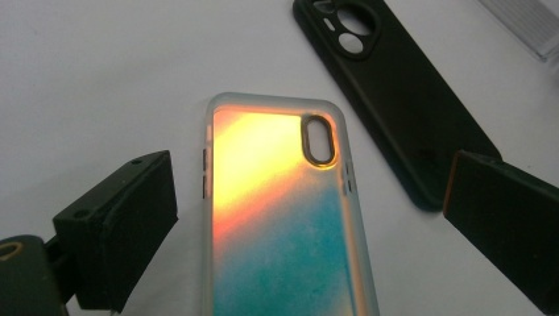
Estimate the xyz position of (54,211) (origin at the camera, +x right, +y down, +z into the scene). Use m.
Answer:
(-0.091, 0.022, 0.115)

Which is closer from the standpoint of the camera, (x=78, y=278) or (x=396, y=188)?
(x=78, y=278)

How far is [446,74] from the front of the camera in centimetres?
21.8

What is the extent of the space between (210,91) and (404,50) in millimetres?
136

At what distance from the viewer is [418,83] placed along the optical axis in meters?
0.188

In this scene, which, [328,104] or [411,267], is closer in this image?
[411,267]

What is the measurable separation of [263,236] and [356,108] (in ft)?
0.314

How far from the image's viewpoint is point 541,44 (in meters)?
0.270

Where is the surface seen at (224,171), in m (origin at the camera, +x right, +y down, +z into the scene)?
(-0.027, 0.007, 0.139)

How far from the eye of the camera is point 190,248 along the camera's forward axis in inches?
4.81

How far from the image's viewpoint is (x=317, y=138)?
0.161 meters

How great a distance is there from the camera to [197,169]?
0.137 meters

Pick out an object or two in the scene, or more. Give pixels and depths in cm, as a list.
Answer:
- black phone case (401, 99): 17.7 cm
- iridescent phone case (284, 217): 13.8 cm

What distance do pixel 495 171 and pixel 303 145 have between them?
0.091 m

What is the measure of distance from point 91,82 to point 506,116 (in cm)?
27.8

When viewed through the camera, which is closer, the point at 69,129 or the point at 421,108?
the point at 69,129

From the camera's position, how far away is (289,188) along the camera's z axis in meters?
0.144

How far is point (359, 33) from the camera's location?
0.659 ft
